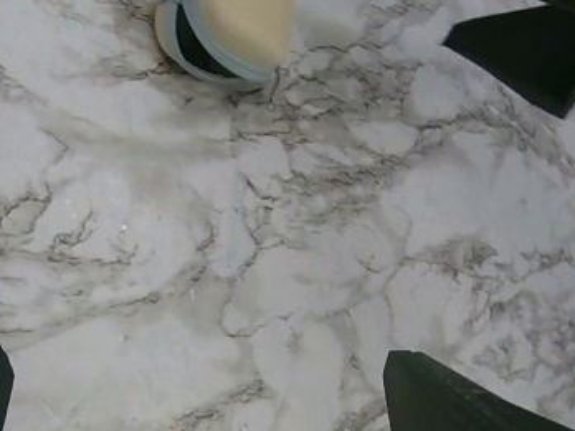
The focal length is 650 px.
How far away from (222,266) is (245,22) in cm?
14.0

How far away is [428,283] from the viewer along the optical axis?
527 millimetres

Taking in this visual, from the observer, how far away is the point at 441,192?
0.547m

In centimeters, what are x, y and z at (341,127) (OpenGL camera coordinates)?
(3.7, 6.1, -47.2)

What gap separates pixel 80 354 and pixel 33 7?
178 millimetres

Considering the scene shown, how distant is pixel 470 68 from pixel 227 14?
0.312m

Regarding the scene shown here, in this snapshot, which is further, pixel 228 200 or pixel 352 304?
pixel 352 304

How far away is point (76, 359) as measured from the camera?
324 millimetres

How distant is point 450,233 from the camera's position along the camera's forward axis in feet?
1.810

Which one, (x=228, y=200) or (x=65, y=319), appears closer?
(x=65, y=319)

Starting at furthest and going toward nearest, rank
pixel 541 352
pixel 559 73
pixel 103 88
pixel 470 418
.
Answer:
pixel 541 352, pixel 559 73, pixel 103 88, pixel 470 418

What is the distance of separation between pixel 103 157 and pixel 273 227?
12.4cm

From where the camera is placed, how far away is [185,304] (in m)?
0.373

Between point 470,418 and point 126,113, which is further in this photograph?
point 126,113

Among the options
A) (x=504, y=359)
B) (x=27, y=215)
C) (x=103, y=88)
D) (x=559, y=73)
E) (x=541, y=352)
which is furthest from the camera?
(x=541, y=352)

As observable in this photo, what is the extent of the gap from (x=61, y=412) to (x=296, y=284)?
176 mm

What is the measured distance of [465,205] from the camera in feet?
1.861

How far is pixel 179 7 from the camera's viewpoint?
34.4 cm

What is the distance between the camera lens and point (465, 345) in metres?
0.555

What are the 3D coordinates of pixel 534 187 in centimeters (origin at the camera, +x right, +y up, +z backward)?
(23.5, 2.5, -64.7)

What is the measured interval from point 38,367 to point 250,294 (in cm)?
14.1

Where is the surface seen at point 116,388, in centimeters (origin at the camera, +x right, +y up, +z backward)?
(-9.3, -9.4, -33.8)

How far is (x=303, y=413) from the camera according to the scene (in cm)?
42.7
